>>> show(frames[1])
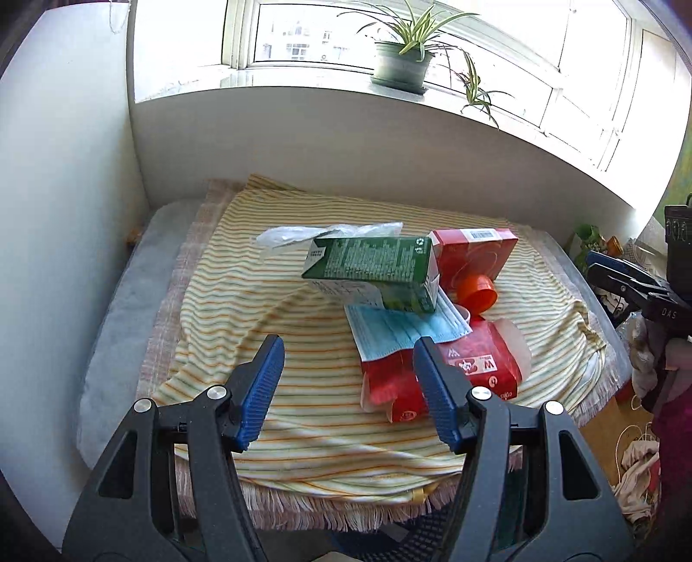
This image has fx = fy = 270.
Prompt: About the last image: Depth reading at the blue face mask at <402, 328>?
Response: That's 210 mm.

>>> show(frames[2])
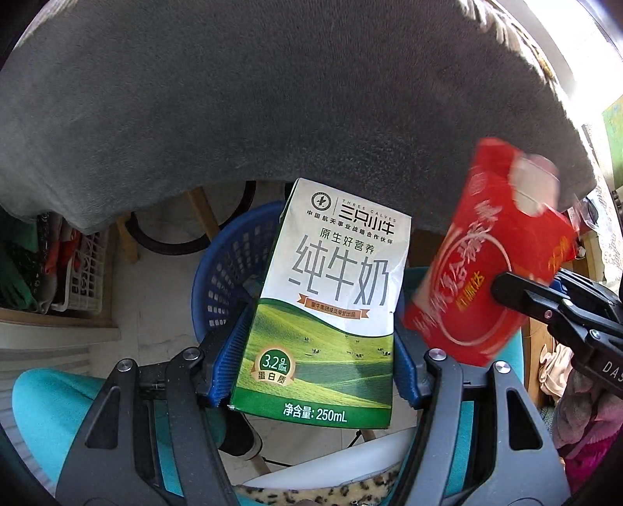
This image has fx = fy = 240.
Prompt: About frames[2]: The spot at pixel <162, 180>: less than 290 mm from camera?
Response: Yes.

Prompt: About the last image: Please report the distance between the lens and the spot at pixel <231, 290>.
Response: That's 390 mm.

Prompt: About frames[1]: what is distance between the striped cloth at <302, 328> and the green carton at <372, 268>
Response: Best guess: 98 mm.

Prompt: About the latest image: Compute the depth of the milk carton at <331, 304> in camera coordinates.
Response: Depth: 89 mm.

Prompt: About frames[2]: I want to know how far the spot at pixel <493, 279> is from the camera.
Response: 96 mm from the camera.

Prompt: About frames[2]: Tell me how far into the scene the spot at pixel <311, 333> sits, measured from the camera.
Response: Around 83 mm.

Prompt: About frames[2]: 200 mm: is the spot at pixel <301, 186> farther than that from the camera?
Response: No.

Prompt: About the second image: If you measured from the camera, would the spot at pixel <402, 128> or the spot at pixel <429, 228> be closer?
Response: The spot at pixel <402, 128>, by the look of it.

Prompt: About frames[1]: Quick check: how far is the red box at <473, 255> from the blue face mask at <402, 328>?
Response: Best guess: 130 mm.

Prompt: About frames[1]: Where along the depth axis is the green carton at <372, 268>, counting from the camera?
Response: Maybe 194 mm.

